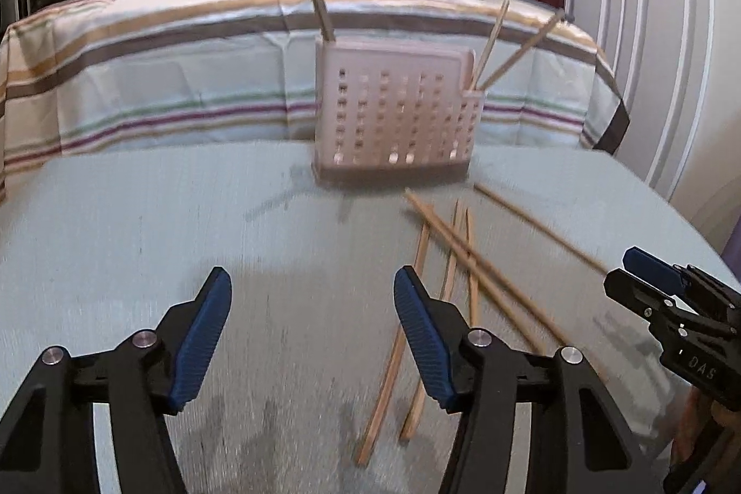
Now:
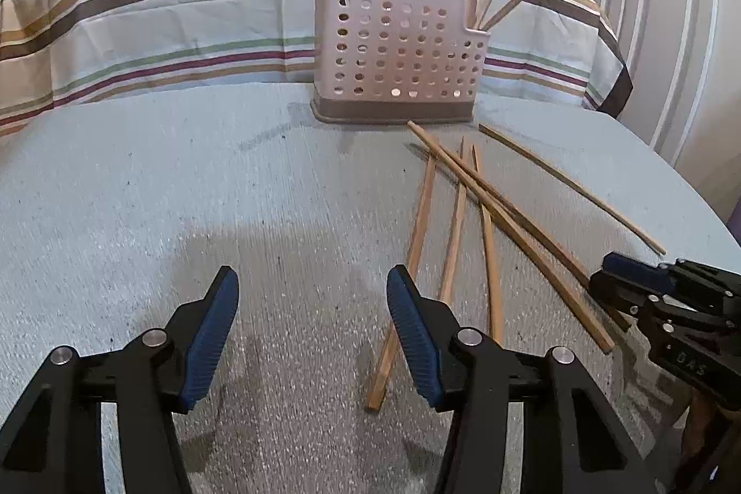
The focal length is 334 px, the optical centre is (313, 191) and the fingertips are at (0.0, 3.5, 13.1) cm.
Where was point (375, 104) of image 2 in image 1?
[373, 170]
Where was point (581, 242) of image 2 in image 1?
[566, 304]
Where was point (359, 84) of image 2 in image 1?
[358, 151]
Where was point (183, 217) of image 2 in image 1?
[190, 276]
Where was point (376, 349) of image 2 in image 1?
[366, 416]
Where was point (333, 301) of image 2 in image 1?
[329, 373]
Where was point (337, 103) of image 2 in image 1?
[336, 171]
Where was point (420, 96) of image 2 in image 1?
[416, 159]
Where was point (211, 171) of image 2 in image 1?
[217, 232]
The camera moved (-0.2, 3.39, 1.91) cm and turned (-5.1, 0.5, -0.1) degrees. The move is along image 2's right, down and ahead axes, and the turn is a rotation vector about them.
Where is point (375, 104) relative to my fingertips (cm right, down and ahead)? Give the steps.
Same point in image 1: (373, 170)
Lens distortion: too large to triangulate
Depth by eye ≈ 32.2 cm
Right of the camera ≈ 6.2 cm
Down from the camera ≈ -8.7 cm
Offset = (right, down, depth) − fingertips = (6.2, -8.7, 32.2) − (0.0, 3.5, 13.1) = (6.2, -12.2, 19.1) cm
Between the fingers? no
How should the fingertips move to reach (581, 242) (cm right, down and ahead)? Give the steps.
Same point in image 1: (566, 304)
Lens distortion: too large to triangulate
Depth by eye ≈ 19.2 cm
Right of the camera ≈ 20.6 cm
Down from the camera ≈ 3.9 cm
Offset = (right, down, depth) − fingertips = (20.6, 3.9, 19.2) − (0.0, 3.5, 13.1) = (20.6, 0.4, 6.1) cm
Between the fingers? no
